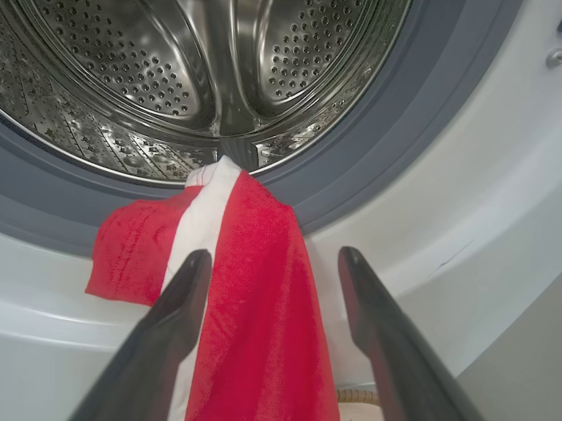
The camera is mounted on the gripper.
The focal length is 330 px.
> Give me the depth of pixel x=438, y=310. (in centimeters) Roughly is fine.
26
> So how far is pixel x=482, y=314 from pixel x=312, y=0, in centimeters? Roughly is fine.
39
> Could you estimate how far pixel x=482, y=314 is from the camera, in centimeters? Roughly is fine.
27
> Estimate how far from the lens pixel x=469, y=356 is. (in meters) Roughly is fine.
0.33
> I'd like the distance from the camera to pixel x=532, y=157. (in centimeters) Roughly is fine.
19
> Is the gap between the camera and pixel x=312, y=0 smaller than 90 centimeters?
Yes.
